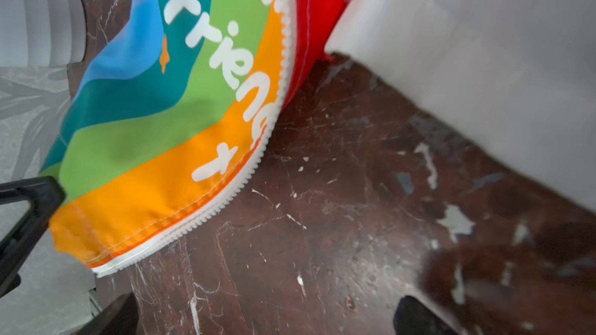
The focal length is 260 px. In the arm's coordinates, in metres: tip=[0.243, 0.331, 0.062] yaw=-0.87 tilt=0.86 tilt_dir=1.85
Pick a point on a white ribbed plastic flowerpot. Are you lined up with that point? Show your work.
White ribbed plastic flowerpot: at (28, 19)
Going straight down, the gripper lands at: (334, 255)
Offset right in the picture ≈ -0.385 m
Offset up in the picture ≈ 0.177 m
Picture right, in the arm's axes = (cos(yaw), sin(yaw)) = (cos(-0.87), sin(-0.87)) = (0.645, -0.764)
Picture up, in the arm's axes = (-sin(yaw), cos(yaw)) = (0.764, 0.645)
Move = offset right * picture right + offset up * picture up = -0.385 * (0.645, -0.764) + 0.177 * (0.764, 0.645) = (-0.113, 0.408) m
Goal = tip + move = (0.243, 0.331) + (-0.113, 0.408) = (0.130, 0.739) m
Length of the move = sqrt((-0.113)^2 + 0.408^2) = 0.423 m
Lined up (within 0.02 m)? 0.423 >= 0.02, so no
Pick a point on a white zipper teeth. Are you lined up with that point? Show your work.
White zipper teeth: at (169, 234)
Going straight down, the gripper lands at: (334, 255)
Offset right in the picture ≈ -0.073 m
Offset up in the picture ≈ 0.003 m
Picture right, in the arm's axes = (cos(yaw), sin(yaw)) = (cos(-0.87), sin(-0.87)) = (0.645, -0.764)
Picture up, in the arm's axes = (-sin(yaw), cos(yaw)) = (0.764, 0.645)
Move = offset right * picture right + offset up * picture up = -0.073 * (0.645, -0.764) + 0.003 * (0.764, 0.645) = (-0.045, 0.058) m
Goal = tip + move = (0.243, 0.331) + (-0.045, 0.058) = (0.198, 0.389) m
Length of the move = sqrt((-0.045)^2 + 0.058^2) = 0.073 m
Lined up (within 0.02 m)? 0.073 >= 0.02, so no
